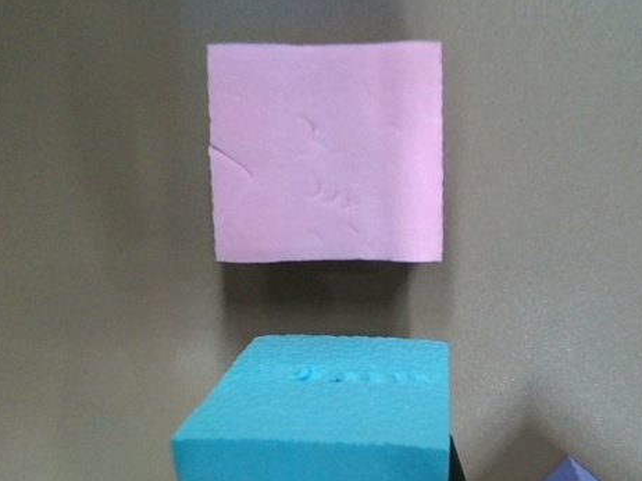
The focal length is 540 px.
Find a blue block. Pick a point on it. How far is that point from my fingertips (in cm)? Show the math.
Where the fingertips would meet: pixel (337, 459), depth ≈ 16.4 cm
Blue block: pixel (311, 459), depth ≈ 10.8 cm
Ahead = object depth - fingertip depth = 10.8 - 16.4 = -5.6 cm
Right of the fingertips ≈ -0.1 cm
Down from the fingertips ≈ -2.0 cm
Straight-line distance = √(ahead² + right² + down²) = √((-5.6)² + (-0.1)² + (-2.0)²) = 5.9 cm
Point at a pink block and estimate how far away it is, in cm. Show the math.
Pixel: (324, 132)
Edge pixels: (210, 154), (440, 151)
Size in the image = √((440 - 210)² + (154 - 151)²) = 230 px
Physical size ≈ 6.3 cm
Depth = focal length · physical size / size in the image = 540 · 6.3 / 230 = 14.8 cm
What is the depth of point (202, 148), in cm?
20.9
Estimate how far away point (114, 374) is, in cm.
22.3
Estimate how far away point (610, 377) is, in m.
0.206
